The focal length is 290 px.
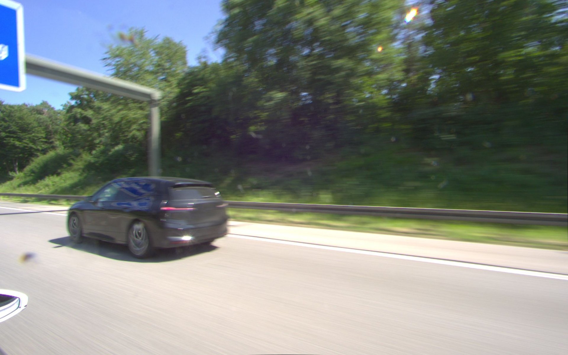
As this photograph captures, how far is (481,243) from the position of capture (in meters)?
7.68

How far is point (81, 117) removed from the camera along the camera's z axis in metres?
40.1

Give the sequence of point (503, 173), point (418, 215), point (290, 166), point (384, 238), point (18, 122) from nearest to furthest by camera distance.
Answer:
1. point (384, 238)
2. point (418, 215)
3. point (503, 173)
4. point (290, 166)
5. point (18, 122)

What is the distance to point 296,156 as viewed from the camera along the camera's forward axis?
1979 centimetres

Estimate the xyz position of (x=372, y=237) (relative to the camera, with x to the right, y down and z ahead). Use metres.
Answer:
(2.58, 1.55, 8.57)

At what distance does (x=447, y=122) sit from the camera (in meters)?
16.1

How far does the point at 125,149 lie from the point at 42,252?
28.0 m

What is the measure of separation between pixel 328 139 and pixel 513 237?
1337cm

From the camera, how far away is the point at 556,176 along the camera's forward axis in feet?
37.5

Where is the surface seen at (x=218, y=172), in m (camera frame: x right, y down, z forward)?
(-5.01, -0.74, 22.00)

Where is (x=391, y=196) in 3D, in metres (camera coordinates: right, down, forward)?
(4.80, 0.58, 12.99)

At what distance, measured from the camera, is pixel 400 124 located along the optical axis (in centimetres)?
1984

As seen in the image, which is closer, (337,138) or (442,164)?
(442,164)

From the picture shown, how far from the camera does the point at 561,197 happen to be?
10357mm

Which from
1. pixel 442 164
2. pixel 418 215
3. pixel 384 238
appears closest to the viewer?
pixel 384 238

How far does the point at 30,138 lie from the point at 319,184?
59.4 meters

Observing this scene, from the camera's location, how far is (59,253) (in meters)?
6.45

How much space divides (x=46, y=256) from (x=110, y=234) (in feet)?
4.08

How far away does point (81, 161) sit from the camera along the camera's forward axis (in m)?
39.3

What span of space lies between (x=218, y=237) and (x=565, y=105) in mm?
19098

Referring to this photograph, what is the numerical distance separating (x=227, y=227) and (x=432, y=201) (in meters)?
9.48

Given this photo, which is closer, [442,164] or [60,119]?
[442,164]
